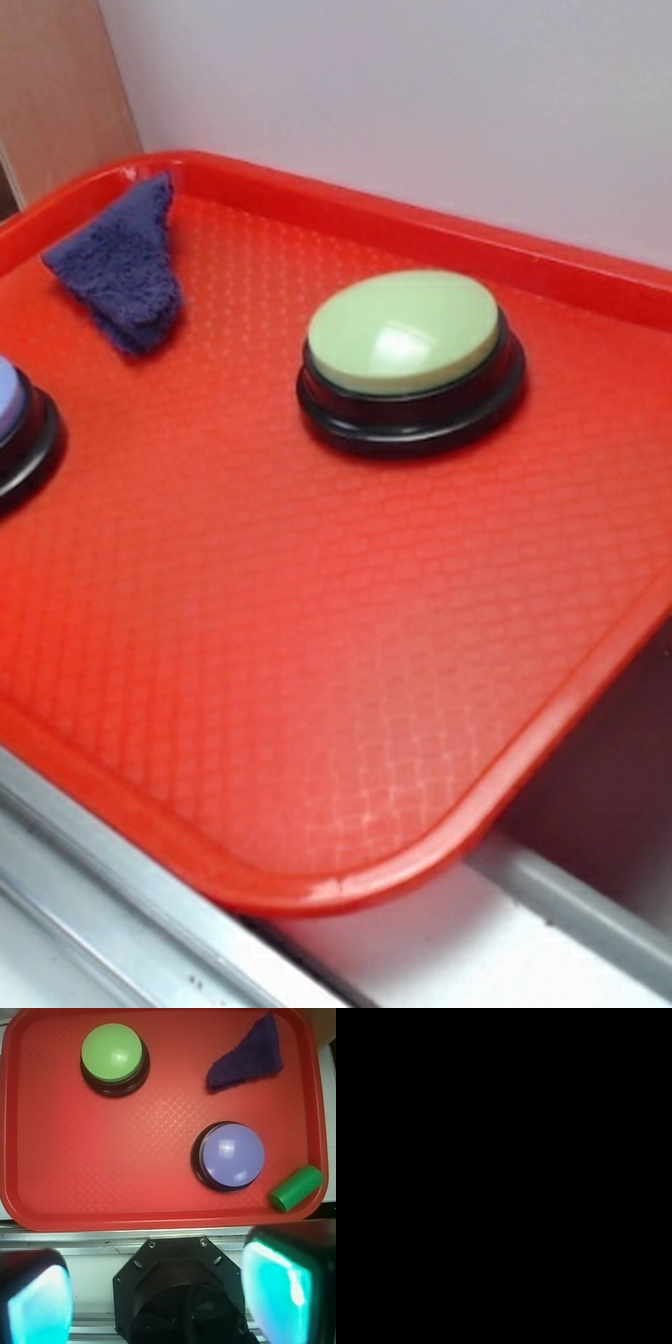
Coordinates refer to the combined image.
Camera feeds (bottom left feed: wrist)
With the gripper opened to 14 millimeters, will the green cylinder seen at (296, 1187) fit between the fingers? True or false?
false
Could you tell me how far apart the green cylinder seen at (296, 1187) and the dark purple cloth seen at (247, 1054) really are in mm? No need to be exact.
Taking depth into account, the green cylinder seen at (296, 1187) and the dark purple cloth seen at (247, 1054) are 175 millimeters apart.
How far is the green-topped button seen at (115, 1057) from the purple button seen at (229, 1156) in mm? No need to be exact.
Going straight from the green-topped button seen at (115, 1057) to the purple button seen at (229, 1156) covers 172 millimeters.
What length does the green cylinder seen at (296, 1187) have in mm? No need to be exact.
Measured along its longest side, the green cylinder seen at (296, 1187) is about 71 millimeters.
